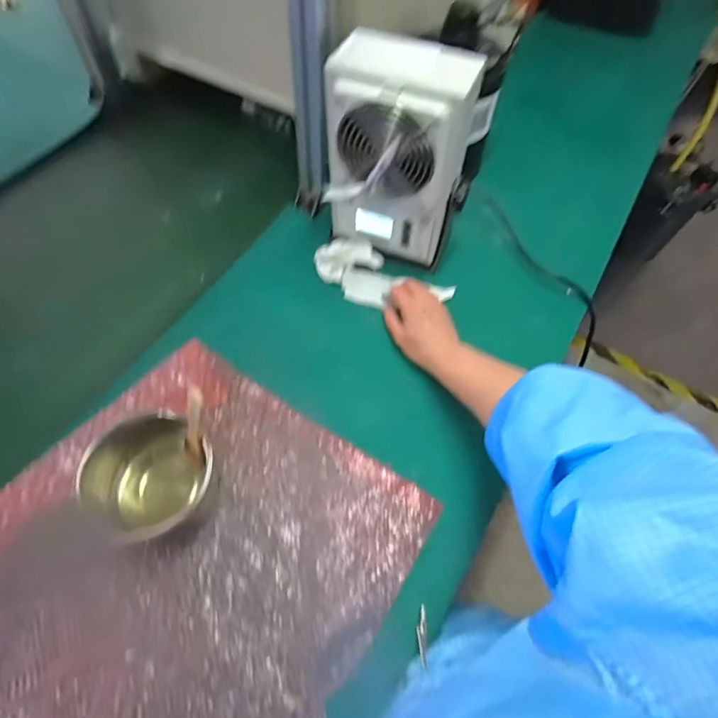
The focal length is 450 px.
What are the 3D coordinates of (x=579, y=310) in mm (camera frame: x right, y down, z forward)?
(294, -65, 600)

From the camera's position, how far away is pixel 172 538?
0.46 meters

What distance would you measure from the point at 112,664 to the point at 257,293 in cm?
48.8

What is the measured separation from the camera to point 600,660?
0.22 meters

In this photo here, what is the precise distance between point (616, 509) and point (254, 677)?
34.9 cm

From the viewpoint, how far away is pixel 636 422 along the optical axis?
30.0cm

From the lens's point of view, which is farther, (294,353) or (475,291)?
(294,353)

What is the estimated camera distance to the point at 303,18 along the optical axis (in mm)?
486

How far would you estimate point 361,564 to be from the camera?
44.7cm

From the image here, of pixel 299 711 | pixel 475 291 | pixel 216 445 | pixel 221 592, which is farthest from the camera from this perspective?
pixel 475 291

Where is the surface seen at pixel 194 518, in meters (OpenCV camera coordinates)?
(-0.171, 0.166, 0.465)

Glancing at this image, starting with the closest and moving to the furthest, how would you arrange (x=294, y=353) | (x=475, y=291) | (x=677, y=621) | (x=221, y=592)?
(x=677, y=621), (x=221, y=592), (x=475, y=291), (x=294, y=353)

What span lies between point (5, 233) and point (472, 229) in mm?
788

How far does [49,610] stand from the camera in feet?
1.39

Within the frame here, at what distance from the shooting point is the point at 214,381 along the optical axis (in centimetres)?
53.0

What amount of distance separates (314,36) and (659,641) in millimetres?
595

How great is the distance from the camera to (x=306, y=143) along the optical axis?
24.28 inches

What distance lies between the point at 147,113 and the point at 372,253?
59.2 centimetres

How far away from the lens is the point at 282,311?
0.72m

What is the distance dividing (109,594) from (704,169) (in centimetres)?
199.0

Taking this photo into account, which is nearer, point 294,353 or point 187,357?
point 187,357

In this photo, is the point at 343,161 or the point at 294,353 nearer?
the point at 343,161

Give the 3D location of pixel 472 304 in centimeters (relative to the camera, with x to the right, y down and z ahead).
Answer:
(16.8, -8.2, 66.8)
